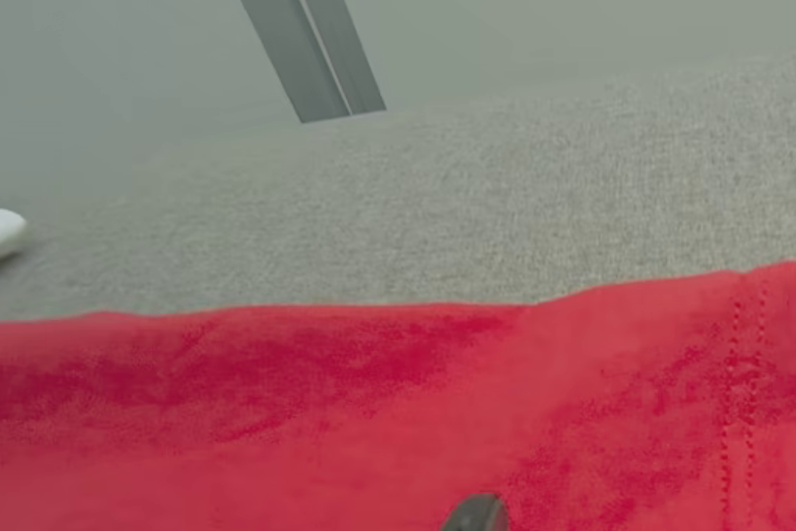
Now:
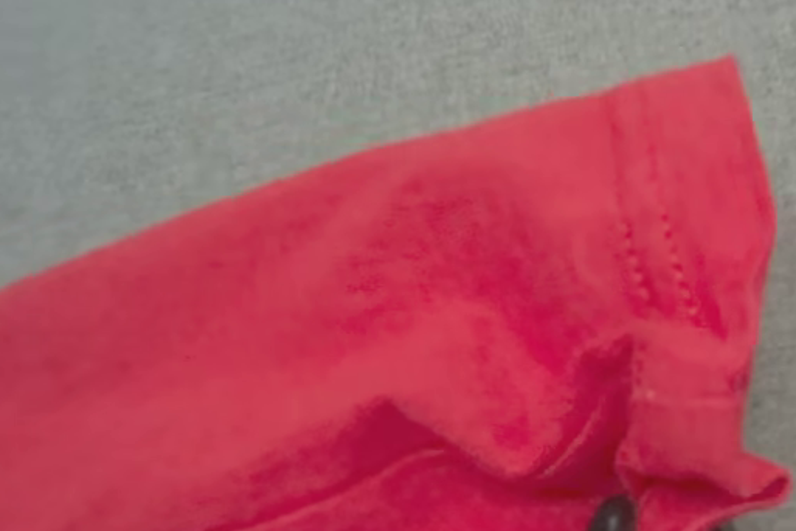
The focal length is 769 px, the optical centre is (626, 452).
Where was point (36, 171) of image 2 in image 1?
[258, 290]
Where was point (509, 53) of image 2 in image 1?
[638, 249]
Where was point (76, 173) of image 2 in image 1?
[292, 295]
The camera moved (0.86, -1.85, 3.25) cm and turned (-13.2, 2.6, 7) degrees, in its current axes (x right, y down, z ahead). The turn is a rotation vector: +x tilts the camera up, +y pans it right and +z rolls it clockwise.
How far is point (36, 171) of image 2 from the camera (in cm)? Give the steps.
Match in image 1: (258, 290)
Lens distortion: too large to triangulate
Depth ≈ 16.7 cm
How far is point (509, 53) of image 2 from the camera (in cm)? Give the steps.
Match in image 1: (638, 249)
Lens distortion: small
Corrected for the turn = (638, 249) rotated by (13.2, -2.6, -7) degrees = (564, 46)
Shift in x = 564 - 509 = 55 px
Pixels from centre = 564 - 626 = -62 px
Depth = (focal length * move right - pixels from centre * move ahead) / shift = (769 * 0.86 - (-62) * 3.25) / 55 = (661.34 - (-201.5)) / 55 = 862.84 / 55 = 15.7 cm
